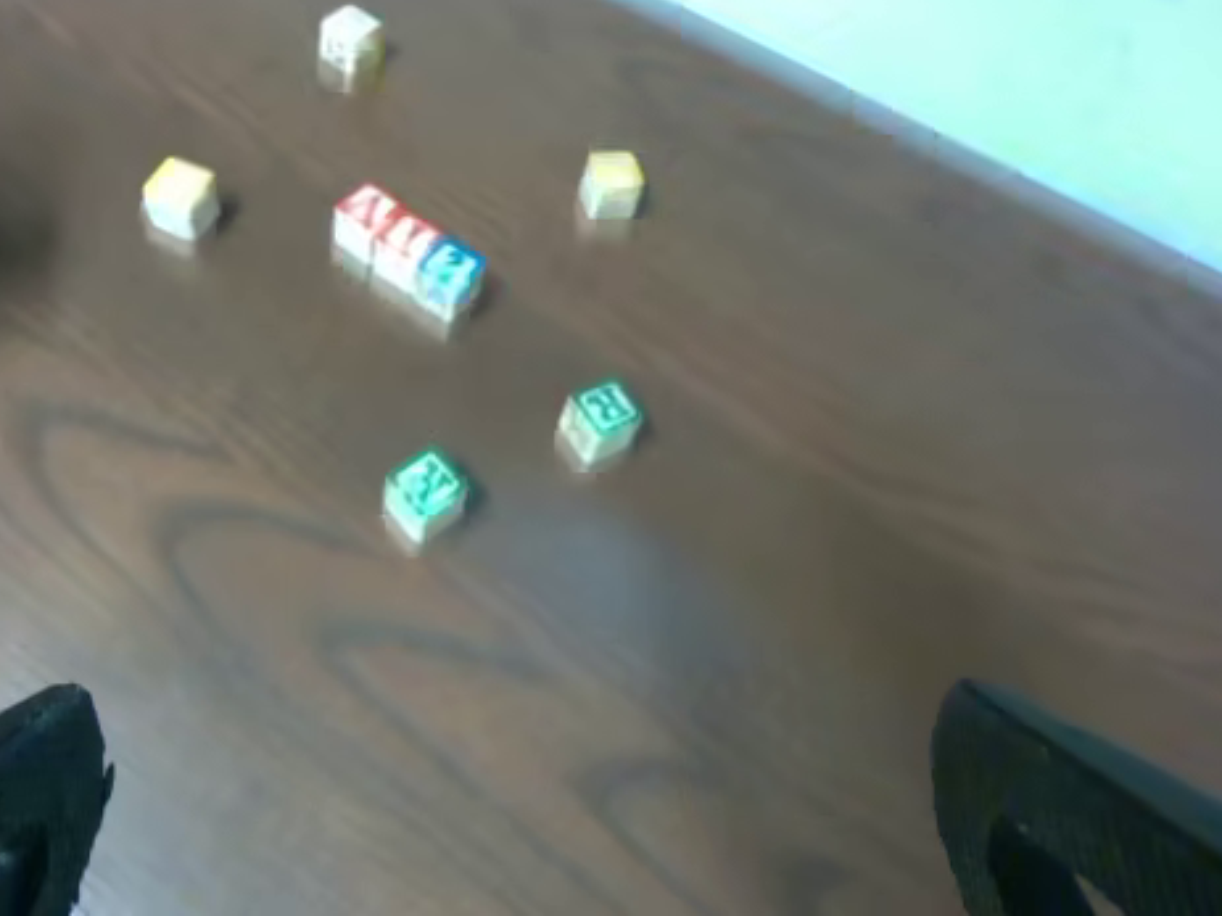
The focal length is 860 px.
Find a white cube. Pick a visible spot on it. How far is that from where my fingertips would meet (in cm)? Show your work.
Where the fingertips would meet: at (502, 751), depth ≈ 9.5 cm
White cube: at (180, 191), depth ≈ 48.2 cm
Forward = object depth − fingertip depth = 48.2 − 9.5 = 38.7 cm
Right of the fingertips ≈ -18.3 cm
Down from the fingertips ≈ -17.3 cm
Total distance = √(forward² + right² + down²) = √(38.7² + (-18.3)² + (-17.3)²) = 46.2 cm
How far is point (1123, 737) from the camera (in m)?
0.425
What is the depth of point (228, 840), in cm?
35.2
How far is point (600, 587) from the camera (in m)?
0.429
